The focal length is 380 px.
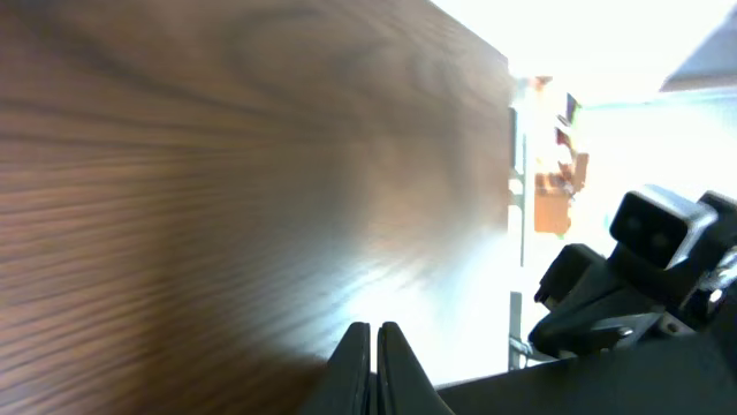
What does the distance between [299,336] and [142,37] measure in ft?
0.700

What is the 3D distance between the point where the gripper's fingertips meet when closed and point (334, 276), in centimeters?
22.2

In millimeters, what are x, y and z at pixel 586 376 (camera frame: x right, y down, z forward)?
(117, 91, 201)

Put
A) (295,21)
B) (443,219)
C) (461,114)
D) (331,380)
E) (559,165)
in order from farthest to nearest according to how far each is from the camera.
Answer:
(559,165), (461,114), (443,219), (295,21), (331,380)

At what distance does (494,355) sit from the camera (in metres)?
0.836

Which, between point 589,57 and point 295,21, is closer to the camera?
point 295,21

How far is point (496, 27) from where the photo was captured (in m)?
0.649

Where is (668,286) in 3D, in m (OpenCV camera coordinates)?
(0.193, 0.051, 0.240)

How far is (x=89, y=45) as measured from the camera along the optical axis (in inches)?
6.18

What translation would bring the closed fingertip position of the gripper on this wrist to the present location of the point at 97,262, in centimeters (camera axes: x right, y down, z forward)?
(-12.1, -1.0, 6.9)

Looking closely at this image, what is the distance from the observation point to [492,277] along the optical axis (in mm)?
783

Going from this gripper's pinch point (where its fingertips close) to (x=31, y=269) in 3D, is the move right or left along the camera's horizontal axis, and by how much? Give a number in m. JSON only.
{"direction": "left", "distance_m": 0.132}

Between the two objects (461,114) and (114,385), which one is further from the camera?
(461,114)

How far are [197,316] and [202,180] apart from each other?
0.248 feet

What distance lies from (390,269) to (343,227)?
10.1 cm

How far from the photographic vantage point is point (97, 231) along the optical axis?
0.163 metres

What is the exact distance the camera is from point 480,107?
0.655 metres

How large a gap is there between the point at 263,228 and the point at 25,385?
0.131 meters

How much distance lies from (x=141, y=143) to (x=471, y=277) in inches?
22.57

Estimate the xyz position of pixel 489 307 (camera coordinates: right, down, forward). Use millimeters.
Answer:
(246, 206, 775)

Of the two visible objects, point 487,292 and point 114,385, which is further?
point 487,292

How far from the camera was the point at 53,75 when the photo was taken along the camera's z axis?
147 mm

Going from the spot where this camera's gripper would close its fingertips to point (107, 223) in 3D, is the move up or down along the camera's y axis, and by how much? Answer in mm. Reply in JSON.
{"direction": "up", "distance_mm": 27}

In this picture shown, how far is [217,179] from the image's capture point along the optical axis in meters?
0.214

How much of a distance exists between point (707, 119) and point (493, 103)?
1177mm

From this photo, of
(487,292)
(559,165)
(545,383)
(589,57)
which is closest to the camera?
(545,383)

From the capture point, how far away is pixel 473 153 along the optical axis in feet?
2.061
